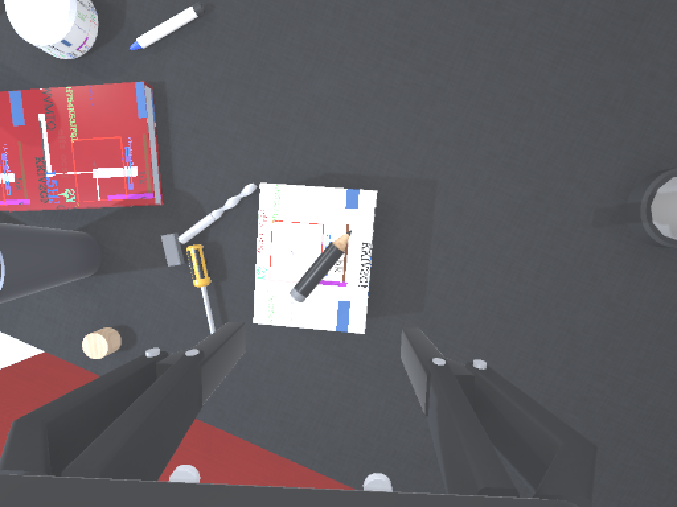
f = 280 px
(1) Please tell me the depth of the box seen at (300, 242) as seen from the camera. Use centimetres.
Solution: ~30.4 centimetres
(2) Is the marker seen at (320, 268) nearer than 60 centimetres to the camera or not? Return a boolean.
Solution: true
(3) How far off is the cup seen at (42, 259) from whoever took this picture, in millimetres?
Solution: ~295 millimetres
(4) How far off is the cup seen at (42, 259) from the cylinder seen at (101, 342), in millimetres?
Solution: ~127 millimetres
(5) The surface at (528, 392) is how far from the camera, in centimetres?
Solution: ~35.7 centimetres
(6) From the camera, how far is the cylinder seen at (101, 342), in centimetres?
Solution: ~36.2 centimetres
